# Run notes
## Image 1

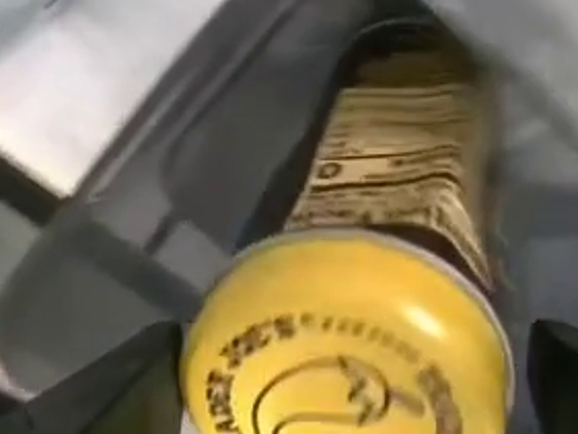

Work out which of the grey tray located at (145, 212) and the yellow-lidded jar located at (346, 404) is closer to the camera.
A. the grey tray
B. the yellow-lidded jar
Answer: B
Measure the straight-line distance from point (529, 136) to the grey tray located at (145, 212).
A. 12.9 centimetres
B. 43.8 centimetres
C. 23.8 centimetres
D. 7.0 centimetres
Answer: A
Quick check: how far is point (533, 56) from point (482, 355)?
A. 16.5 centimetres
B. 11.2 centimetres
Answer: B
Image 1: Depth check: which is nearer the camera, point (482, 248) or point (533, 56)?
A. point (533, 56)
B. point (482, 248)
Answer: B
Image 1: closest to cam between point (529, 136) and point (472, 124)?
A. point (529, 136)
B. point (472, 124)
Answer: B
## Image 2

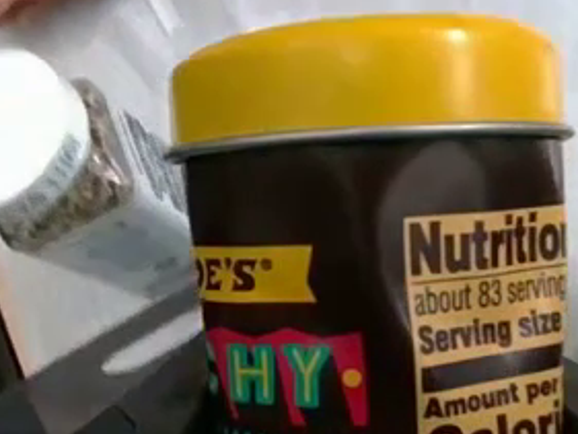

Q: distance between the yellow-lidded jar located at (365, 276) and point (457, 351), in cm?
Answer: 1.1 centimetres
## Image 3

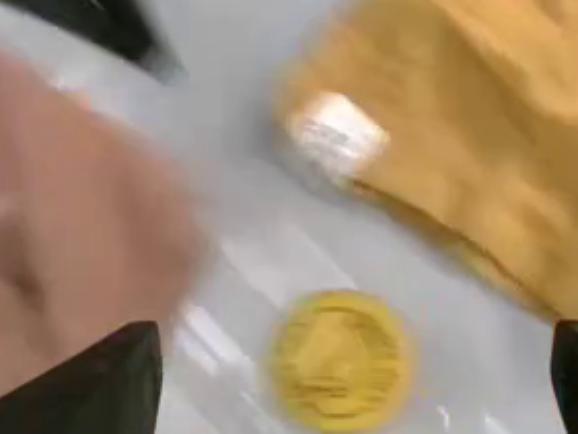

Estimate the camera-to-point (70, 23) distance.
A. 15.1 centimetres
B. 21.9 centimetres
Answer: B
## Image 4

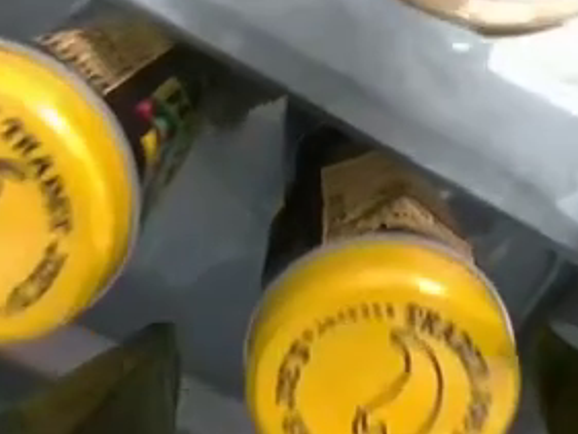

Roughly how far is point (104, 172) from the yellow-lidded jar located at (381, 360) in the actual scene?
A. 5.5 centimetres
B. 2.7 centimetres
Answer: A
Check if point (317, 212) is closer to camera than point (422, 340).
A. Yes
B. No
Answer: B
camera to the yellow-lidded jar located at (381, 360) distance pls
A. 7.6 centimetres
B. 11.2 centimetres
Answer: B
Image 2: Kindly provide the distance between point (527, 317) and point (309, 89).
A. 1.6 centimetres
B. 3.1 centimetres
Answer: B
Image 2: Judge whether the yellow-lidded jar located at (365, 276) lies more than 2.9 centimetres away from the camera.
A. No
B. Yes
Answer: B
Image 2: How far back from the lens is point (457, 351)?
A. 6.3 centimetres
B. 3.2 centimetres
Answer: A
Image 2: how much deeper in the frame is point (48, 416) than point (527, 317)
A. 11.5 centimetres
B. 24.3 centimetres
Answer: A
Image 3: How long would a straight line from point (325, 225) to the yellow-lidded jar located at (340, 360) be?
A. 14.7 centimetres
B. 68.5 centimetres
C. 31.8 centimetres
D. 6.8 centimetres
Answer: D
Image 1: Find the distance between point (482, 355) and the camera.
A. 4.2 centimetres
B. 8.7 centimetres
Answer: B
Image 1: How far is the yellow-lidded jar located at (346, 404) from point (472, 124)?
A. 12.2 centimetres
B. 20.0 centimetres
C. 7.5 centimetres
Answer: C
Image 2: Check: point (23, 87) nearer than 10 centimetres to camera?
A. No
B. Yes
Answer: A
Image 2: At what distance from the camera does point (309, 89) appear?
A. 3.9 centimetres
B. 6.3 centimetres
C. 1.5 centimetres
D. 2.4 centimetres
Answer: B
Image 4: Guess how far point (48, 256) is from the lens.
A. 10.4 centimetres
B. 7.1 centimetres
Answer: A
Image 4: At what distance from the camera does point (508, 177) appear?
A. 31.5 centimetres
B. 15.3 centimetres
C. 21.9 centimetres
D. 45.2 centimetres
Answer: C
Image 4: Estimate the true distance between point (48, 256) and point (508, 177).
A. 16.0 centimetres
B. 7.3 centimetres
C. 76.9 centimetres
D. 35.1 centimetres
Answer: A
